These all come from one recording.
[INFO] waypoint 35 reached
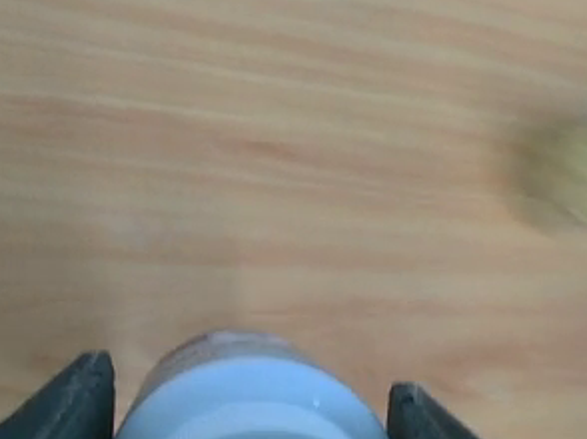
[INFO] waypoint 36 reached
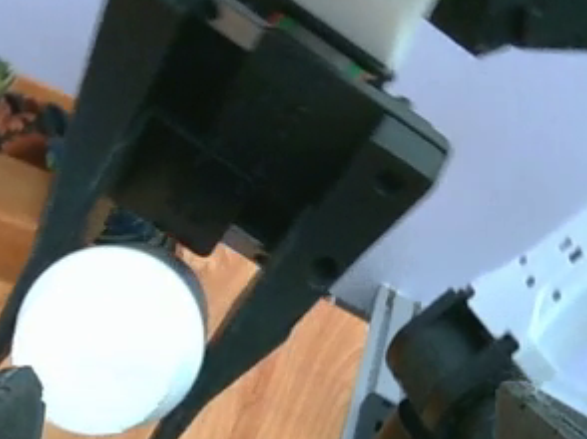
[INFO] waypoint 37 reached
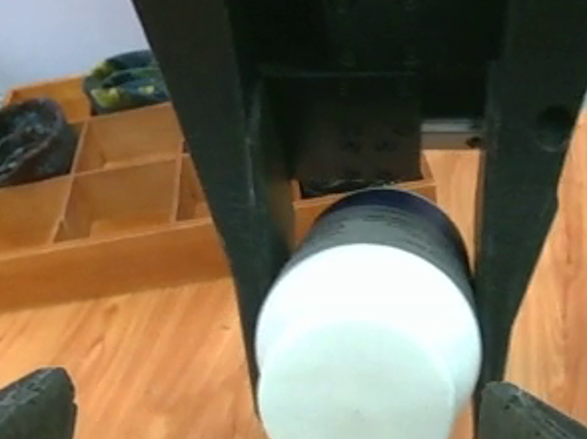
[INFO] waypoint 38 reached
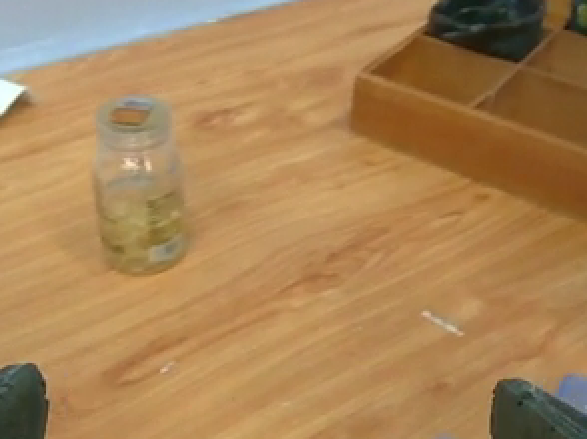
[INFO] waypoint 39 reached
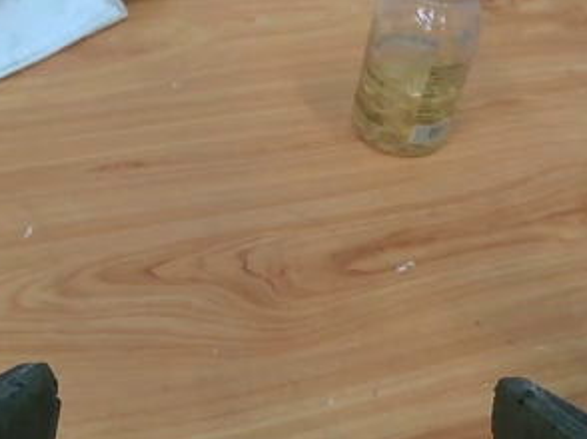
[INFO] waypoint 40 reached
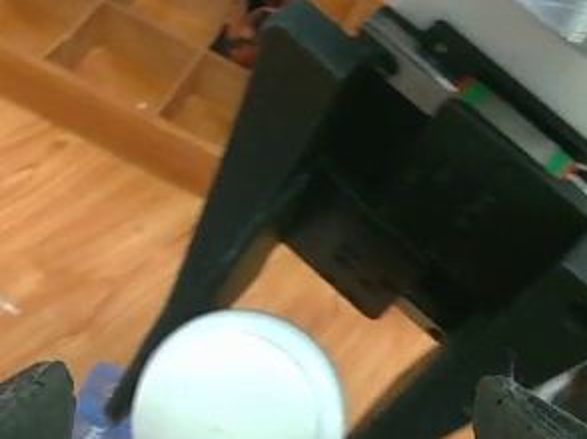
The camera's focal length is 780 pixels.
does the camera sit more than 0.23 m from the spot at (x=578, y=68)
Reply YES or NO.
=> NO
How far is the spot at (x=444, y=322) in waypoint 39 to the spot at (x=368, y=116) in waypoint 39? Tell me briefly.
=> roughly 0.120 m
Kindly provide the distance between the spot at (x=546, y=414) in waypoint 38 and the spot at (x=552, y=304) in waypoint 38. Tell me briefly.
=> 0.357 m
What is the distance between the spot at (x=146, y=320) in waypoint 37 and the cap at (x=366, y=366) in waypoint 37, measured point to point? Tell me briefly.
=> Looks like 0.394 m.
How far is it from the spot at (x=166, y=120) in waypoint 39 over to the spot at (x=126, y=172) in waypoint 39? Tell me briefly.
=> ~0.043 m
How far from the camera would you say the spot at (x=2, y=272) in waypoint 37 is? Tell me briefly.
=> 0.528 m.
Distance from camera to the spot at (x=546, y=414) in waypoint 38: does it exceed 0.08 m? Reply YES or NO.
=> YES
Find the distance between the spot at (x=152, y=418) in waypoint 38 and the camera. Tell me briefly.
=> Somewhere near 0.377 m.
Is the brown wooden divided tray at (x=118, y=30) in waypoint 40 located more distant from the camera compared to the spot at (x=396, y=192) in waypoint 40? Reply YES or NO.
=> YES
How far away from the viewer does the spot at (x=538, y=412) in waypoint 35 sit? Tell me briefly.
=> I'd estimate 0.328 m.
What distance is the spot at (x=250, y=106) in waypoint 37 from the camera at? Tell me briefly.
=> Close to 0.185 m.
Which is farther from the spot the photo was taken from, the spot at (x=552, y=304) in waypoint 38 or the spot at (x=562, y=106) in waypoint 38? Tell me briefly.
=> That's the spot at (x=562, y=106) in waypoint 38.
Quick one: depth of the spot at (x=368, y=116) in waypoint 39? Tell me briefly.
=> That's 0.397 m.
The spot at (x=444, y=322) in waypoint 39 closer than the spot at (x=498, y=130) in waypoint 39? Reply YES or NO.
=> YES
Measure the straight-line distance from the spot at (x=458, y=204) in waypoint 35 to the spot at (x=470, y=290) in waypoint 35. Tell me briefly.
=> Around 0.035 m.
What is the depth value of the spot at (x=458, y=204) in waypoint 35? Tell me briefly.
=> Estimated at 0.317 m.
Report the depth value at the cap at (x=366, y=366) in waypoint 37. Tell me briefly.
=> That's 0.147 m.
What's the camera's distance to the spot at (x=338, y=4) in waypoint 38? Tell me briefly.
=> I'd estimate 0.795 m.
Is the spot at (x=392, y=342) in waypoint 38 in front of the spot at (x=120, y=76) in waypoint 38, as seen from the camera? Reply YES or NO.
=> YES
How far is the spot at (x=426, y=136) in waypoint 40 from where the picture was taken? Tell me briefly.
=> The camera is 0.174 m from the spot at (x=426, y=136) in waypoint 40.
